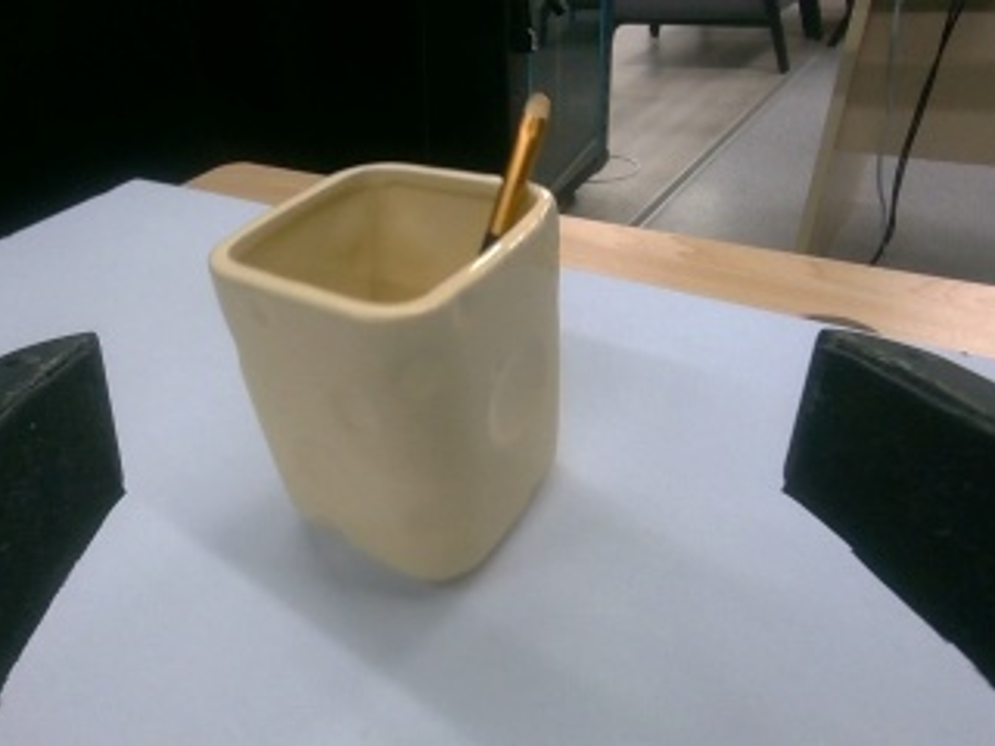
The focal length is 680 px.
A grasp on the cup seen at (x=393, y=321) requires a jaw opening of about 10.0 cm.
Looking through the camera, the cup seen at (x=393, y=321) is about 16.1 cm away.
